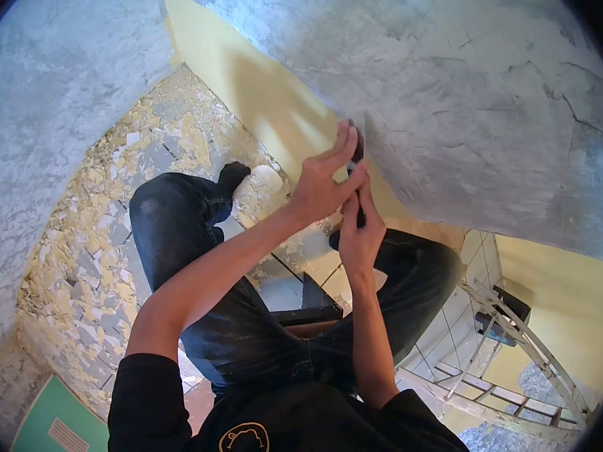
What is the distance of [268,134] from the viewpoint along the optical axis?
0.643 metres

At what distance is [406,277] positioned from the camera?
1.564 feet

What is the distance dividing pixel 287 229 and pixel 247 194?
56.3cm

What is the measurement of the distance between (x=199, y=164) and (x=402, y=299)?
0.763 m

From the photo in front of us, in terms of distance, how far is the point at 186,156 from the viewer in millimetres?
742

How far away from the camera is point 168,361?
0.217m

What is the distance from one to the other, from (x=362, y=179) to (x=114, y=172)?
2.864 feet

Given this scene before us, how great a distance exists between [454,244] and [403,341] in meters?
0.979

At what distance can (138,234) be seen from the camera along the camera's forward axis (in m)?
0.265

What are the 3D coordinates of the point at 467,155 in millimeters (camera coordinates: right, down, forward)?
(175, -74, 189)

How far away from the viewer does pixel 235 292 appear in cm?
37.9

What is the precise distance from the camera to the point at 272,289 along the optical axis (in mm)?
891

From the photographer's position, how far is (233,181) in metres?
0.741

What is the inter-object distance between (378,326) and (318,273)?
24.29 inches

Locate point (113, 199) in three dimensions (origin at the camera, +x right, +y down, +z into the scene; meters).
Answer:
(-0.717, -0.107, 0.669)

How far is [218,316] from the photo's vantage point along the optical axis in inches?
13.64

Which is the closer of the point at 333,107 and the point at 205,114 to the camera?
the point at 333,107

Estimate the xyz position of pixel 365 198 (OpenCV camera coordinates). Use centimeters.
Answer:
(8.8, -3.8, 31.0)

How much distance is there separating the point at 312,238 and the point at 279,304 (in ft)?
0.975
